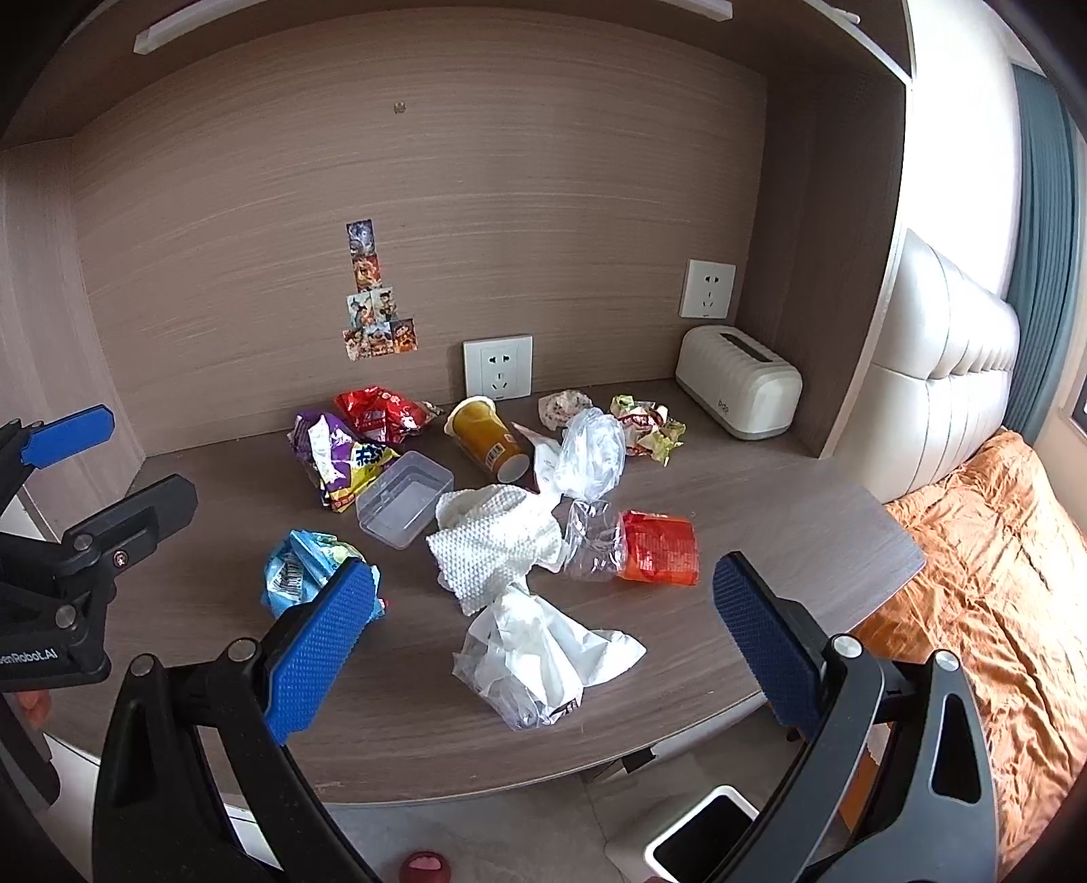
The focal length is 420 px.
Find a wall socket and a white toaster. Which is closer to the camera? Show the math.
Wall socket: at (496, 366), depth ~ 50.7 cm
White toaster: at (749, 388), depth ~ 44.7 cm
Depths: 44.7 < 50.7
Closer: white toaster
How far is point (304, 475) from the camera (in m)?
0.408
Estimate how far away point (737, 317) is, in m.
0.571
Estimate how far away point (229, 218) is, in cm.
30.2
